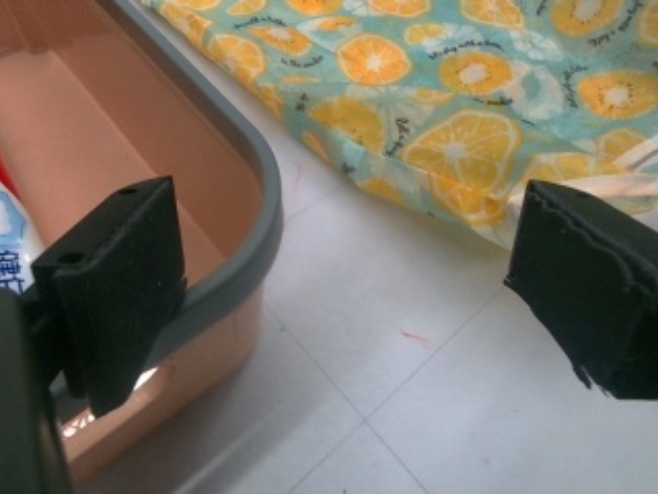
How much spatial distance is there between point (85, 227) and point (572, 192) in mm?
99

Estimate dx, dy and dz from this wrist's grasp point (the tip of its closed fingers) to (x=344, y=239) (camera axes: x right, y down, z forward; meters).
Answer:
(0.005, 0.001, 0.110)

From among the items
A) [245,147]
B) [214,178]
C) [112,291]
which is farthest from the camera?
[214,178]

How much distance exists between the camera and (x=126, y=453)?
15.7cm

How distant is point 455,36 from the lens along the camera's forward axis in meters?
0.30

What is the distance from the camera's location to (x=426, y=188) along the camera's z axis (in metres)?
0.20

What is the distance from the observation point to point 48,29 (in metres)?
0.25

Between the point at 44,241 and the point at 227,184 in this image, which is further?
the point at 44,241

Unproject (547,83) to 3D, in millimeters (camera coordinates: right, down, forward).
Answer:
(138, -103, 283)

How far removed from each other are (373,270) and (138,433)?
117 mm

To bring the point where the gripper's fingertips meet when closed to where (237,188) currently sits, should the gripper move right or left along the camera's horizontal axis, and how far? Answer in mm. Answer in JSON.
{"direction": "left", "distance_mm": 33}

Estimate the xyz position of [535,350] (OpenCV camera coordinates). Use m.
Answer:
(0.090, 0.045, 0.196)

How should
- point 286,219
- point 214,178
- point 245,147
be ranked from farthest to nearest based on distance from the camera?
point 286,219, point 214,178, point 245,147

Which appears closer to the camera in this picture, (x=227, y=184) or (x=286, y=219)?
(x=227, y=184)

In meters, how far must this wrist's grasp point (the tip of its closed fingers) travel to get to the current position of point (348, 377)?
0.09

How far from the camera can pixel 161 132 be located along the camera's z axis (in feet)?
0.61

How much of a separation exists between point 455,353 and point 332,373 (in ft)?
0.18

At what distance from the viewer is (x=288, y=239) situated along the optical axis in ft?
0.70

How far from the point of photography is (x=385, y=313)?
0.20m

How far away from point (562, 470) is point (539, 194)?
0.13 metres

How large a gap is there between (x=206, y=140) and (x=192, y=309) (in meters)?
0.08

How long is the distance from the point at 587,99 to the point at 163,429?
0.30 m

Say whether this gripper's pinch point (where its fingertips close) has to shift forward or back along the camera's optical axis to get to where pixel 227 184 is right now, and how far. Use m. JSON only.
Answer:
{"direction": "forward", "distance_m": 0.047}

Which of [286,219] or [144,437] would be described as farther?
[286,219]

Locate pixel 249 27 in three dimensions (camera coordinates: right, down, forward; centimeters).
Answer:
(-5.2, -14.3, 28.9)

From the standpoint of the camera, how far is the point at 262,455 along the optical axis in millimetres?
162

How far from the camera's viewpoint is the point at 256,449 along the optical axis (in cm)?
16.3
